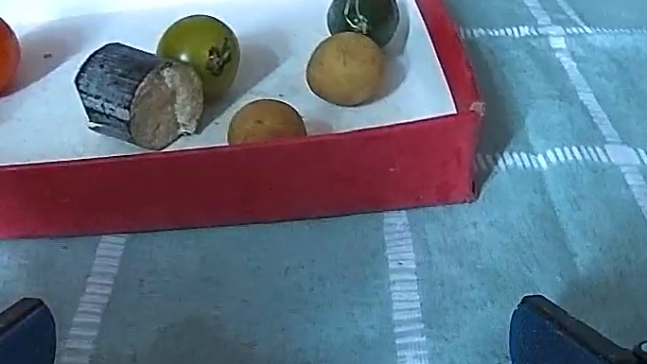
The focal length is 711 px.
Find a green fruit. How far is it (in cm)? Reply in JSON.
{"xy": [201, 51], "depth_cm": 27.1}
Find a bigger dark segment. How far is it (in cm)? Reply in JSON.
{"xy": [140, 98], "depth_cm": 24.5}
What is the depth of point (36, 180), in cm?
20.4
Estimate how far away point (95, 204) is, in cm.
21.3
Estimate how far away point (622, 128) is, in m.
0.257
